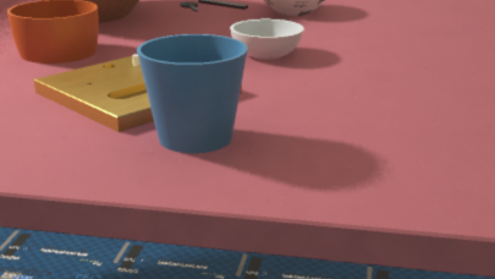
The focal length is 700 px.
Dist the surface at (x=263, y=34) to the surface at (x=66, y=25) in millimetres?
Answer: 232 mm
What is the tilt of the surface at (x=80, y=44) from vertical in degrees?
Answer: 9°
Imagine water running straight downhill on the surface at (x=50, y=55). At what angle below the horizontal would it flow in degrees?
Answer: 77°
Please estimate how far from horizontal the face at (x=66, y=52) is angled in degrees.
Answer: 79°
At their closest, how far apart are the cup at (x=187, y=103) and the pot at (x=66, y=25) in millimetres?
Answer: 226 mm
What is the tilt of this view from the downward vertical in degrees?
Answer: 67°
